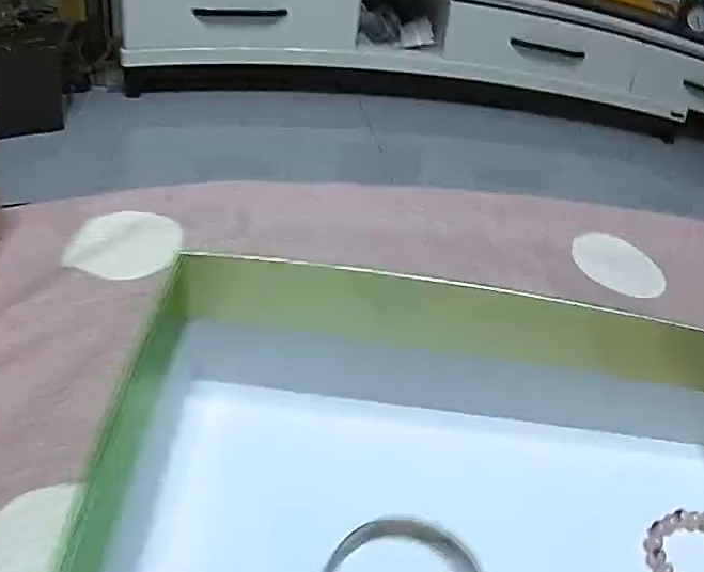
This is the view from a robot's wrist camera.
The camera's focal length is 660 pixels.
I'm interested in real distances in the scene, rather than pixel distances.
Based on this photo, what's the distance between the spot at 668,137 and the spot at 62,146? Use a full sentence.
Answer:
The distance from the spot at 668,137 to the spot at 62,146 is 181 cm.
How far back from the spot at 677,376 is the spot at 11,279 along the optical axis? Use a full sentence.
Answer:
From the camera, the spot at 11,279 is more distant than the spot at 677,376 by 7 cm.
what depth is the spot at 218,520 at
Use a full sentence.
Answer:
Measured from the camera, the spot at 218,520 is 24 cm away.
